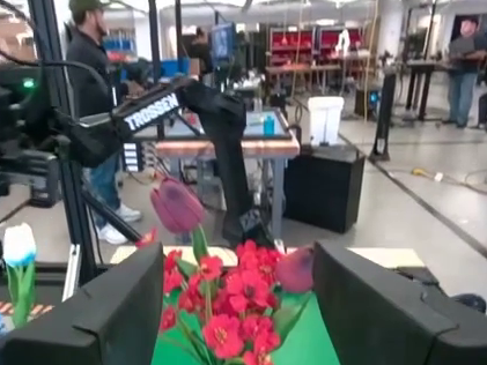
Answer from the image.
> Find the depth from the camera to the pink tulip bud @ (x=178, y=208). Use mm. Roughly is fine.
276mm
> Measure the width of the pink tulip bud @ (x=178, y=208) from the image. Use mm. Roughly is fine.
31mm
